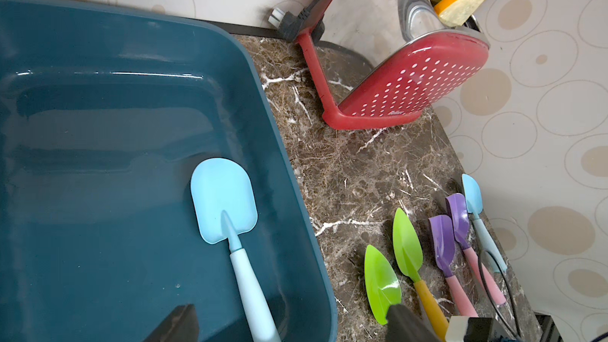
What is the remaining forward travel for the fingers to reach the pale blue shovel located at (x=221, y=187)?
approximately 0.188 m
Measure the sideways offset of the pale blue shovel located at (x=221, y=187) from the jaws.
0.078 m left
